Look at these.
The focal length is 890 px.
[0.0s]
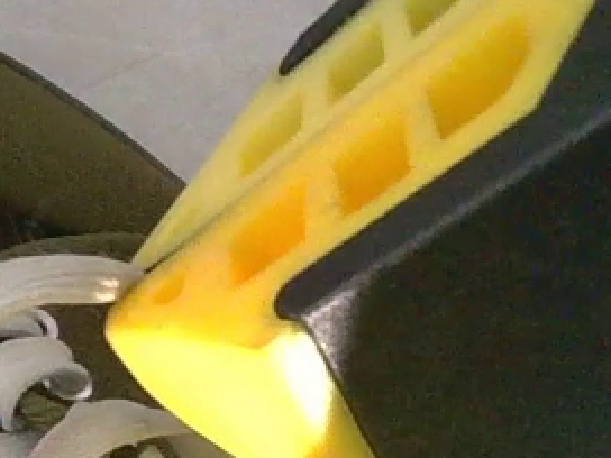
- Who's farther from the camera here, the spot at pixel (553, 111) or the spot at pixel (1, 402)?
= spot at pixel (1, 402)
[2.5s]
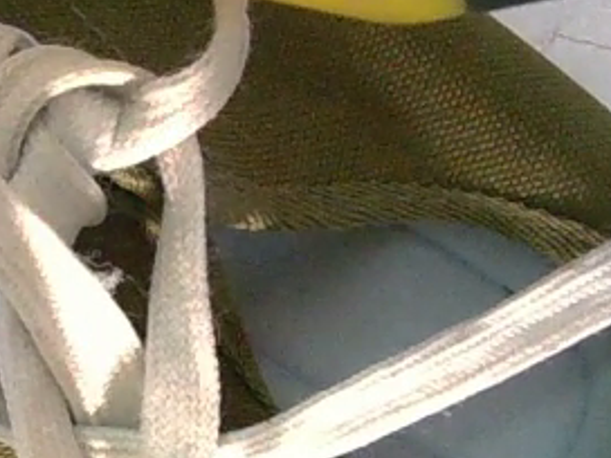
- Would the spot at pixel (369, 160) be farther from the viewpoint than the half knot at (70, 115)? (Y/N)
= Y
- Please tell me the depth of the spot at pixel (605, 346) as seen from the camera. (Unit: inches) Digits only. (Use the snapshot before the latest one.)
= 2.8
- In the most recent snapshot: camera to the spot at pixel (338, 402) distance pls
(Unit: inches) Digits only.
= 3.9
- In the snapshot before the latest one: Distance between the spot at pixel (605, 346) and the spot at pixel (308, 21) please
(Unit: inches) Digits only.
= 6.6
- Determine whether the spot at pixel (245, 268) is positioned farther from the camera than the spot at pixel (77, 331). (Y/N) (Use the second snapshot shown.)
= Y
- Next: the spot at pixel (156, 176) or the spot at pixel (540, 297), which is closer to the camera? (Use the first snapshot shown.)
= spot at pixel (540, 297)
